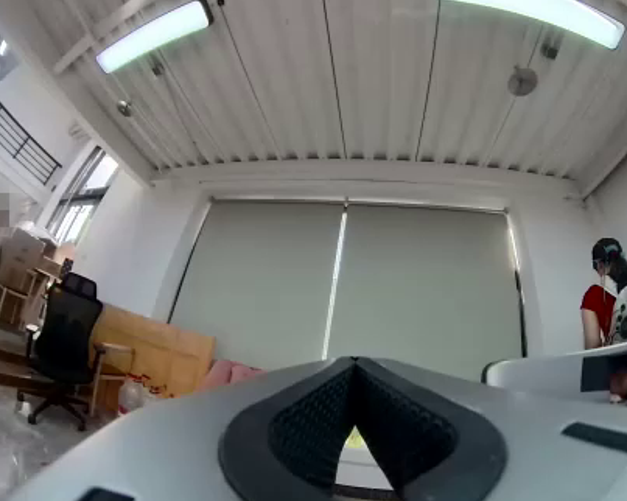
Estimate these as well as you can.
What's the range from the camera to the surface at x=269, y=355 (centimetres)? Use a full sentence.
The surface at x=269, y=355 has a depth from the camera of 188 cm.
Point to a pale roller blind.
x=347, y=280
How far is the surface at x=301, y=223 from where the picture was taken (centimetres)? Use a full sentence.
The distance between the lens and the surface at x=301, y=223 is 240 cm.
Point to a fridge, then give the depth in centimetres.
This photo doesn't show any fridge.
